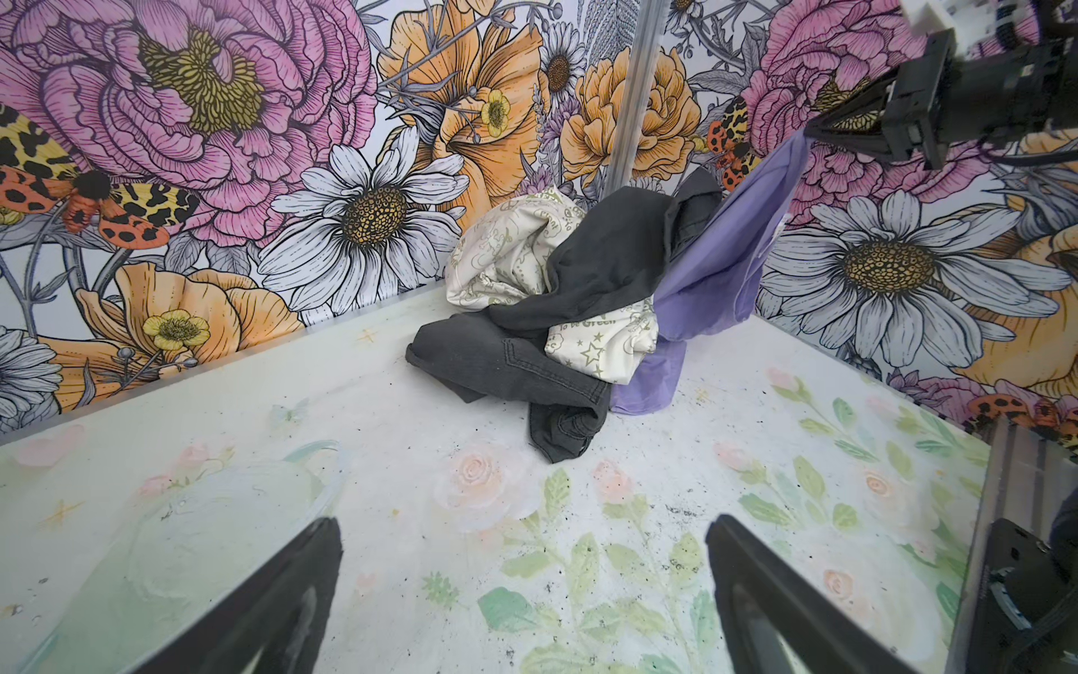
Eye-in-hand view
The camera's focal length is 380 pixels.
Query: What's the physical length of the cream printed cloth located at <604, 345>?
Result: 125 millimetres.
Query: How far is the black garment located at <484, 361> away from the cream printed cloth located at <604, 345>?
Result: 141 millimetres.
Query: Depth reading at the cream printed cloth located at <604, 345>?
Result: 442 millimetres.
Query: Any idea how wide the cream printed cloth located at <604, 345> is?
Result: 80 millimetres.
